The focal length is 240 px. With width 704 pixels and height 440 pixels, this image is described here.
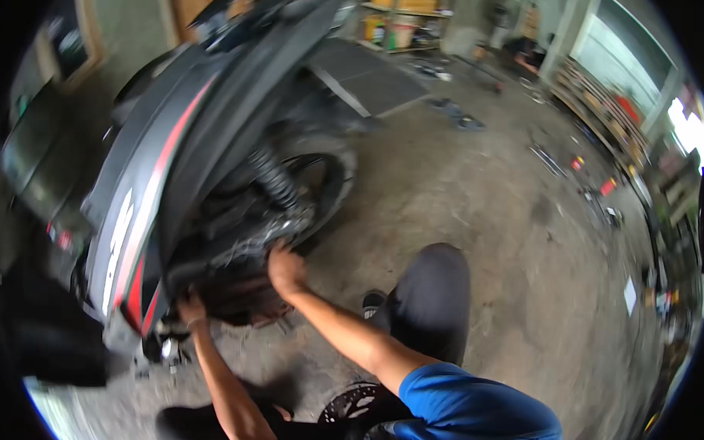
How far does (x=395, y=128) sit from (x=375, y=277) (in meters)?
0.718

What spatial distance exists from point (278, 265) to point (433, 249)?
0.325 m

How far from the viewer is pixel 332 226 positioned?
926mm

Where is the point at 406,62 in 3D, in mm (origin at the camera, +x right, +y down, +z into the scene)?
(434, -1262, 1583)

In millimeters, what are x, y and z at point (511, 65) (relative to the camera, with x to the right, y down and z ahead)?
(2199, -2121, 2210)

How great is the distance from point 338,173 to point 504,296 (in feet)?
2.582

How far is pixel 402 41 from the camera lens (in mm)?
1618

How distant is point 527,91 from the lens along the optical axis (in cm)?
187.6

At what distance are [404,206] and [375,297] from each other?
1.338ft

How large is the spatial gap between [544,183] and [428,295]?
138.4 cm

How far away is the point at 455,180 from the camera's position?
1066 millimetres

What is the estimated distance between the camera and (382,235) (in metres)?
0.913

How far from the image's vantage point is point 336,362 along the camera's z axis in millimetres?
689

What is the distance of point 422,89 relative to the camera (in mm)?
1427

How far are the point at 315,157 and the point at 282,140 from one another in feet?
0.765

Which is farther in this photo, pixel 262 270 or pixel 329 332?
pixel 262 270

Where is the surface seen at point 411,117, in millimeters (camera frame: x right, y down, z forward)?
(320, -550, 1174)

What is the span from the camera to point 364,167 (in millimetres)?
1012

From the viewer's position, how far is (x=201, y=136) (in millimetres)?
188
